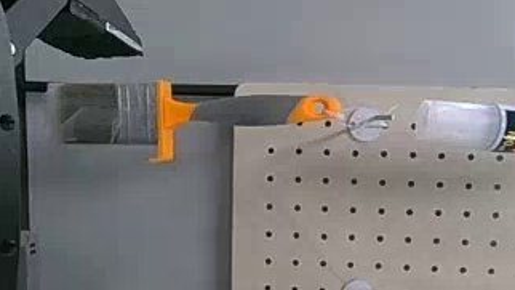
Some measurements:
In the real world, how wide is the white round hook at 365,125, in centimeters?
About 3.4 cm, judging by the image.
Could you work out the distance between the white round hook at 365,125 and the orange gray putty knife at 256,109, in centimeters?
About 13.2 cm apart.
